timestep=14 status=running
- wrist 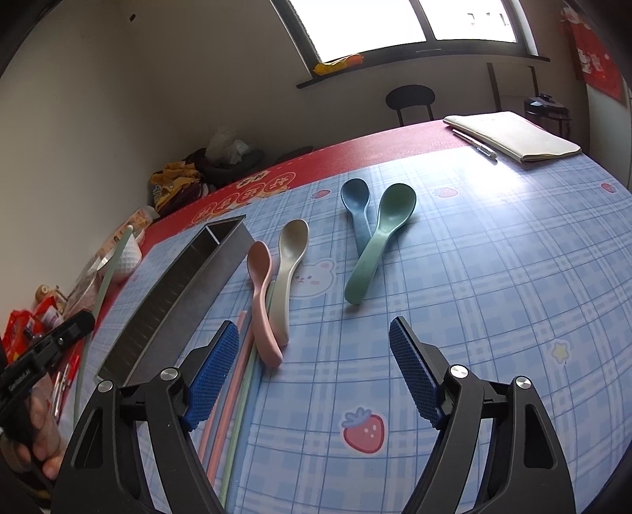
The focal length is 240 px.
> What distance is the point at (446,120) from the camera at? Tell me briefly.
Roughly 38.6 cm from the viewpoint.
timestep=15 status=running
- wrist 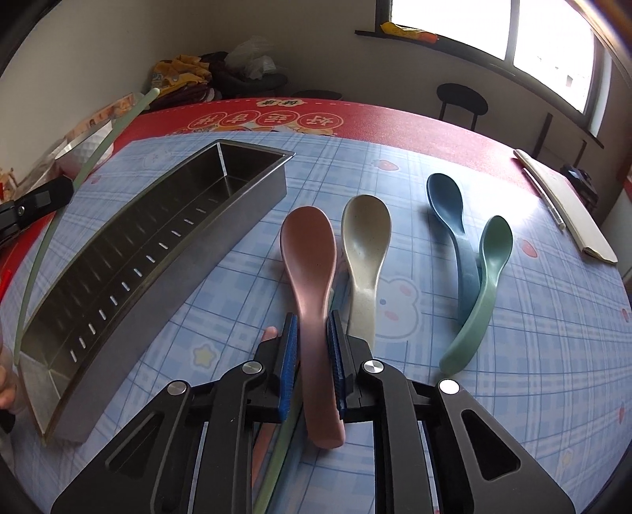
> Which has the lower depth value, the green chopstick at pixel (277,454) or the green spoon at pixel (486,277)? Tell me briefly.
Looks like the green chopstick.
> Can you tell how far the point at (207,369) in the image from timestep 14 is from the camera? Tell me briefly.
Roughly 8.0 cm from the viewpoint.
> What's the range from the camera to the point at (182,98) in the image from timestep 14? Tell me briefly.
Roughly 104.9 cm.
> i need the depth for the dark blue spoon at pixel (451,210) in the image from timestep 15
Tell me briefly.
Around 18.8 cm.
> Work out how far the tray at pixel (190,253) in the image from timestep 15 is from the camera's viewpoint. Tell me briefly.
I'd say 13.3 cm.
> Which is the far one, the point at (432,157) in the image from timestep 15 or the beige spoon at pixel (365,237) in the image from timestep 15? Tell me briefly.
The point at (432,157) in the image from timestep 15 is the farther one.
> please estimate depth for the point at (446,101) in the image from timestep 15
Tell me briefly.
Roughly 78.2 cm.
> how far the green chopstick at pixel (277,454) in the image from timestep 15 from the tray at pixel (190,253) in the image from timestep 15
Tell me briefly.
Straight line: 12.1 cm.
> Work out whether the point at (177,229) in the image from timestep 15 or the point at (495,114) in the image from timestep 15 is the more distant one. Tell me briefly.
That would be the point at (495,114) in the image from timestep 15.
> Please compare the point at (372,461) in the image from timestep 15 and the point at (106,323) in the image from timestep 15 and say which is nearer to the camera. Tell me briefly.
The point at (372,461) in the image from timestep 15 is the nearer one.
